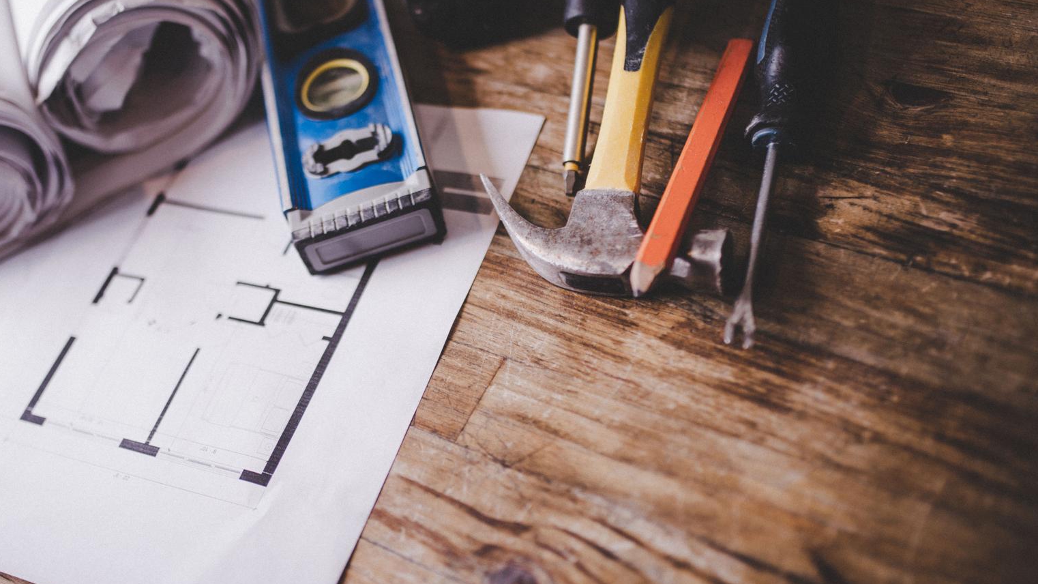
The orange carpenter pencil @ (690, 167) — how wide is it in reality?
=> Approximately 1.2 centimetres.
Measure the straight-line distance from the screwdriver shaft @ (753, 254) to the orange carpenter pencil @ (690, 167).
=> Estimated: 4.1 centimetres.
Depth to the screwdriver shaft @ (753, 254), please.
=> About 33.8 centimetres from the camera.
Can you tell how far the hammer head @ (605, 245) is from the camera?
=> I'd say 34.1 centimetres.
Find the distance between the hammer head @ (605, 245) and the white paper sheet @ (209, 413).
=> approx 18.3 centimetres
